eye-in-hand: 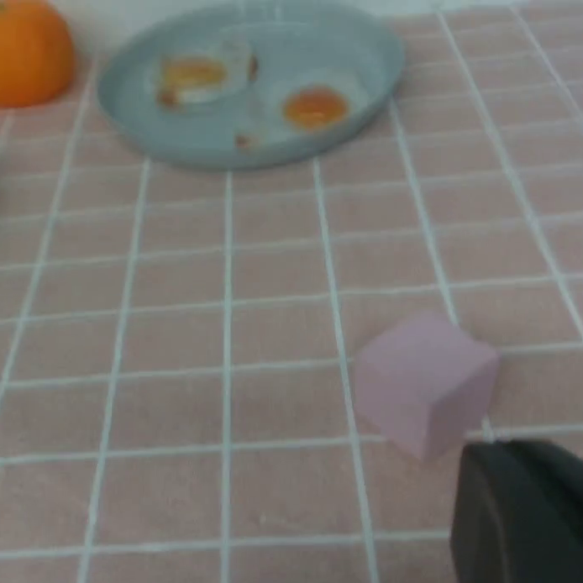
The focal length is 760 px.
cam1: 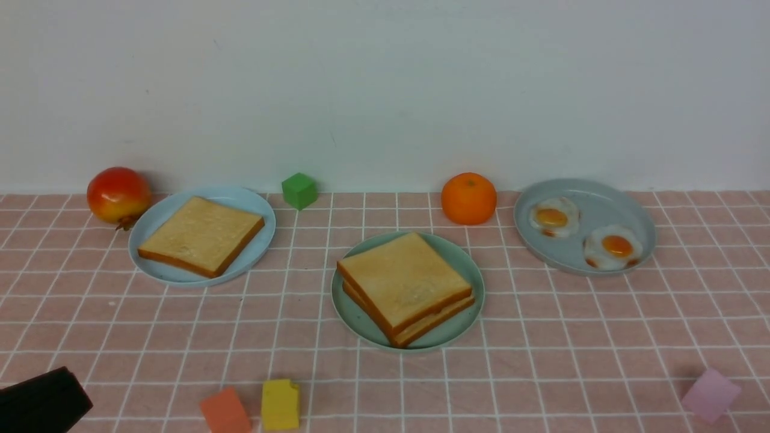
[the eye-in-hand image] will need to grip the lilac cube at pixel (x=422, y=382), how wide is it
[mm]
approx. 50mm
